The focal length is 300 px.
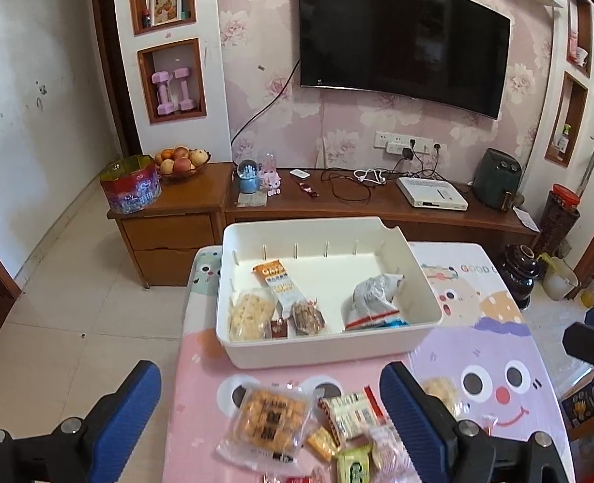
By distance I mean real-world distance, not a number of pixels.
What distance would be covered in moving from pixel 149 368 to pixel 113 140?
315.4 centimetres

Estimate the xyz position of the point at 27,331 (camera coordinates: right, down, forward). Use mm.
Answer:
(-1453, 429, 1059)

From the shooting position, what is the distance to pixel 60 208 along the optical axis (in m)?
1.760

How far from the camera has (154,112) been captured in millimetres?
1189

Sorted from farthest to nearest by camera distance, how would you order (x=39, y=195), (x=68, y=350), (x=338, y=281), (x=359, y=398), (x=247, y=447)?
1. (x=39, y=195)
2. (x=68, y=350)
3. (x=338, y=281)
4. (x=359, y=398)
5. (x=247, y=447)

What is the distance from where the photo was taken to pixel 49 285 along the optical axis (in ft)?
4.357

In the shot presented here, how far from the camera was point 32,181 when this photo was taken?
4.673 feet

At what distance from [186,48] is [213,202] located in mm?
768

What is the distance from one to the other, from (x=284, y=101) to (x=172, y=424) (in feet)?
4.447

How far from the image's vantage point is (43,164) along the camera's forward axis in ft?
5.021

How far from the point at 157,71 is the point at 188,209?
2.432 feet

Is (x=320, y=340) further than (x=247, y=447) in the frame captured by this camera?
Yes

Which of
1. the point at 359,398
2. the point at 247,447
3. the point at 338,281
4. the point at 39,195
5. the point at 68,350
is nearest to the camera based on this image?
the point at 247,447

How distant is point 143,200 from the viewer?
3.385ft

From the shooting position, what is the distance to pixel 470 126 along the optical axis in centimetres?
136.3

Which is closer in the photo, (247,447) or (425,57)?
(247,447)

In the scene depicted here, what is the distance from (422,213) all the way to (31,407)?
1.989 metres

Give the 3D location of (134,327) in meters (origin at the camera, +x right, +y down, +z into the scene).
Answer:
(-0.731, 0.371, 1.158)

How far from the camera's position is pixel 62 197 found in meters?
1.788

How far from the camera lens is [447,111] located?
1324 millimetres

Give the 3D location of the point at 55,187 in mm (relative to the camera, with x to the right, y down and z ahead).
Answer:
(-1795, -491, 1690)

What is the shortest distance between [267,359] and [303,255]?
0.242 m

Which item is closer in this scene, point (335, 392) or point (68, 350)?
point (335, 392)
